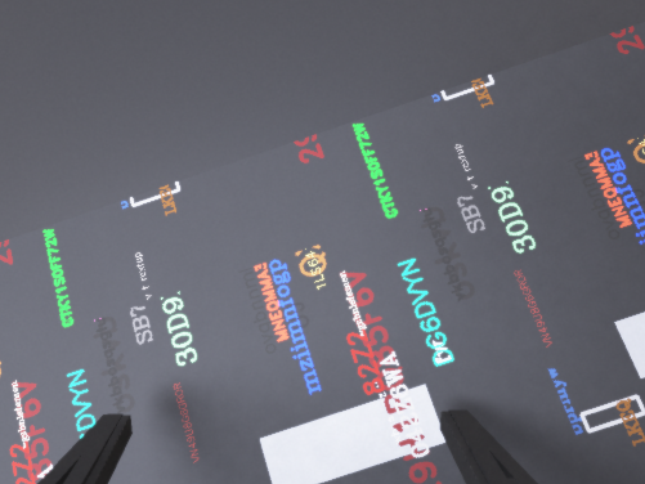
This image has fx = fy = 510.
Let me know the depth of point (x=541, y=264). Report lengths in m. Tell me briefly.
The camera is separated from point (x=541, y=264) by 0.127 m.
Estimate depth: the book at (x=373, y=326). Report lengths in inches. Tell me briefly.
The camera is separated from the book at (x=373, y=326) by 4.9 in.
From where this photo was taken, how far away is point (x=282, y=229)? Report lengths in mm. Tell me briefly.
The range from the camera to point (x=282, y=229) is 133 mm.
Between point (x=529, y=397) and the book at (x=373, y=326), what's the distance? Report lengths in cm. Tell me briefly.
Point (x=529, y=397) and the book at (x=373, y=326) are 3.9 cm apart.
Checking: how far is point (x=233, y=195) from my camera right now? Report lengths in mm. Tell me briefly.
Measured from the camera, point (x=233, y=195) is 136 mm away.
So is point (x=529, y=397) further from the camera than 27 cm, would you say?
no
